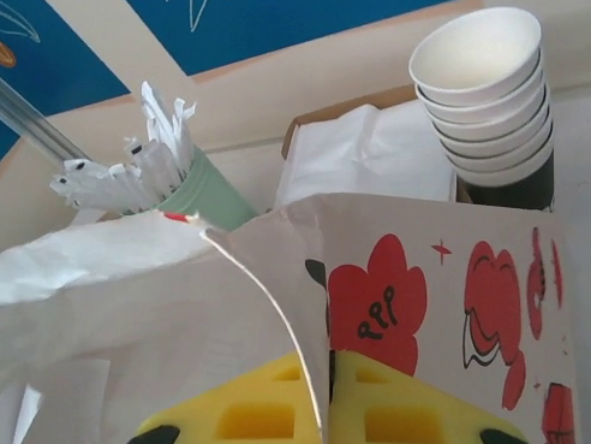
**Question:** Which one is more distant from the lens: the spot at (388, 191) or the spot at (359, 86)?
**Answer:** the spot at (359, 86)

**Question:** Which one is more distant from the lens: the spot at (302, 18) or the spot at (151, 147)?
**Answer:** the spot at (302, 18)

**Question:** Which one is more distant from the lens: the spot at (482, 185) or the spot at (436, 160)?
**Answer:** the spot at (436, 160)

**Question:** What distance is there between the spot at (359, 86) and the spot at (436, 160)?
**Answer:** 18.6 cm

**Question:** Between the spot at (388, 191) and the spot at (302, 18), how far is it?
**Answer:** 23.6 cm

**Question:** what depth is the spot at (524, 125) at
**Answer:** 31.3 cm

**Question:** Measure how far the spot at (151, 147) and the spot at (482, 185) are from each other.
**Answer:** 27.4 cm

